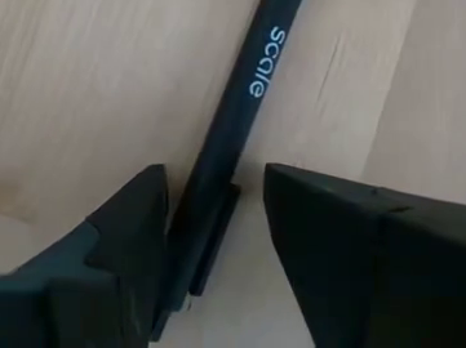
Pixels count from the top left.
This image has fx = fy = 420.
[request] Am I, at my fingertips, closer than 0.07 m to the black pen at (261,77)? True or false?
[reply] true
